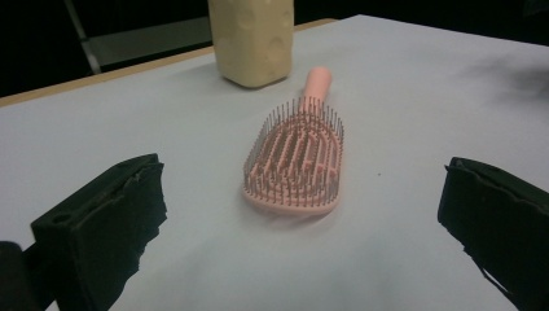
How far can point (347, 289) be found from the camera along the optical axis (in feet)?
0.515

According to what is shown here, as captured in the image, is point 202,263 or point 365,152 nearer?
point 202,263

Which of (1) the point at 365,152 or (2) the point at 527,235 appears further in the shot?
(1) the point at 365,152

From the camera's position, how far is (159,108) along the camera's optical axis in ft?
1.063

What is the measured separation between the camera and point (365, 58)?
441 mm

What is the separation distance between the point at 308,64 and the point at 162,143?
0.259 meters

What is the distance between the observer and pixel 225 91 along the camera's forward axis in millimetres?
357

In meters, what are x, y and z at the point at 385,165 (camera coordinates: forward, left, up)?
(0.240, -0.095, -0.008)

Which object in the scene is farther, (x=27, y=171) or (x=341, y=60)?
(x=341, y=60)

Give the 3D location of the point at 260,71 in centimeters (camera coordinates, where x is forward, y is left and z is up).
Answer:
(34.3, 1.7, 10.2)

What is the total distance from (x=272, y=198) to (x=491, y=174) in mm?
133

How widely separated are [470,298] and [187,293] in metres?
0.156

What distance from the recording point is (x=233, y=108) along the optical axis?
32.2 centimetres

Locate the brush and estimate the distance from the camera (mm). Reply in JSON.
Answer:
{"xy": [294, 160], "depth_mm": 222}

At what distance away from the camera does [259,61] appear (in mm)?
334

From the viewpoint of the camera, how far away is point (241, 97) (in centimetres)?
34.1

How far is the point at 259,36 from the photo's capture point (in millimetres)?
317

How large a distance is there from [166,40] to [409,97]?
165.3cm
